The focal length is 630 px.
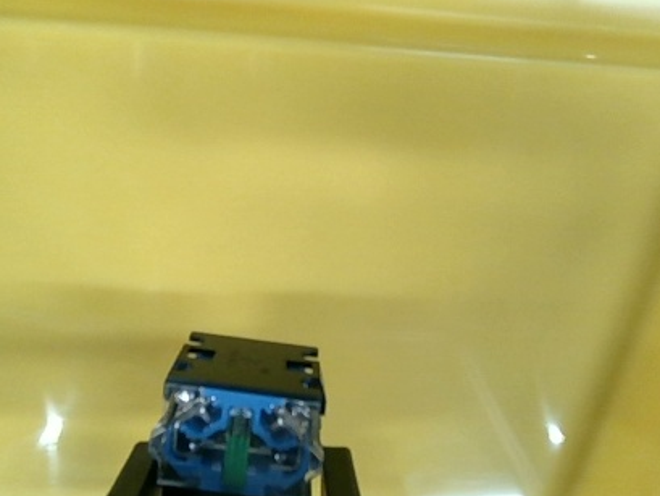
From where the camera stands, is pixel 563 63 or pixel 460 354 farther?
pixel 460 354

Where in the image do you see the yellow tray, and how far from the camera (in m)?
(250, 188), 0.174 m

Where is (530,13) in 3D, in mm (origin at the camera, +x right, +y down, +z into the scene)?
(46, -55, 149)

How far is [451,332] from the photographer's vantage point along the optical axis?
0.677 ft

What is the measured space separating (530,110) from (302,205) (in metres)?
0.069

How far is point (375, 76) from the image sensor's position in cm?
16.7

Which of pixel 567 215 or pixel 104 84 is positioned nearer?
pixel 104 84

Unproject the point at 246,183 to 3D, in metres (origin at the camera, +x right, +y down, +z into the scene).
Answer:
(-0.024, -0.018, 0.173)

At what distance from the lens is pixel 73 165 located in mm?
163

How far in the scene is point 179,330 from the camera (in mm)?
189

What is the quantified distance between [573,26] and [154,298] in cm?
13.4

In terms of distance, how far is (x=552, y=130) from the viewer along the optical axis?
0.600 feet

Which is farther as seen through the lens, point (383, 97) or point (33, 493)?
point (33, 493)

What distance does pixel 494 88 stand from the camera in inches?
6.86

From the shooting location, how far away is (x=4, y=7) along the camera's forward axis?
0.469 feet

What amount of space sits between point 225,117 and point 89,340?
0.262 ft

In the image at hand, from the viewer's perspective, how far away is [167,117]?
0.531 feet

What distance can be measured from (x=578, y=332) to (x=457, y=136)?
0.280ft
